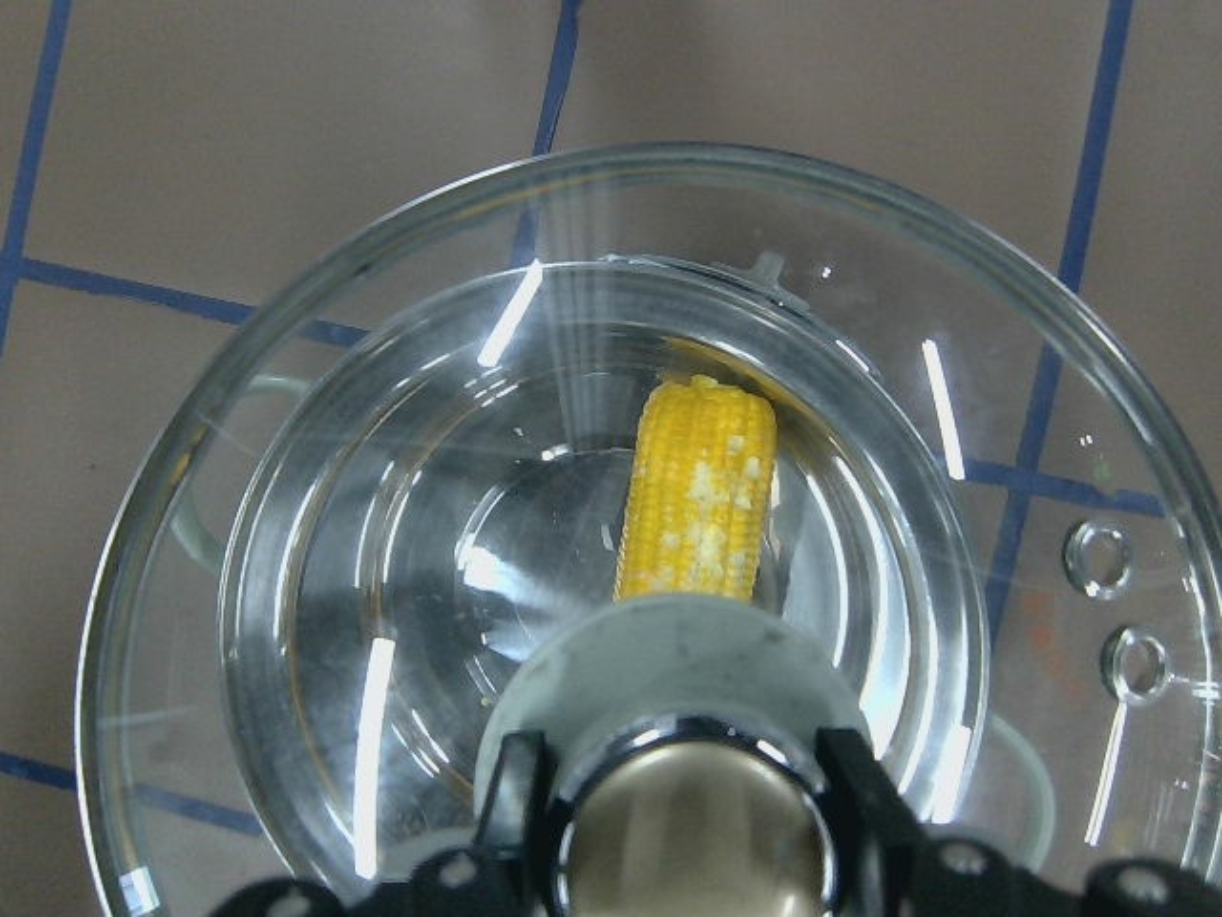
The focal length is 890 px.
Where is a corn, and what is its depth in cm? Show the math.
Position in the image: (707, 438)
Edges: (630, 482), (766, 504)
Apparent size = sqrt((766 - 630)^2 + (504 - 482)^2) = 138 px
Actual size ≈ 4.8 cm
Distance from the camera = focal length * actual size / apparent size = 890 * 4.8 / 138 = 31.0 cm
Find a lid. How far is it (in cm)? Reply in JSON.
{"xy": [434, 564], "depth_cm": 29.0}
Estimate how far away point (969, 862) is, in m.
0.109
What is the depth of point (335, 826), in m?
0.233
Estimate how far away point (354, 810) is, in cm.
23.9
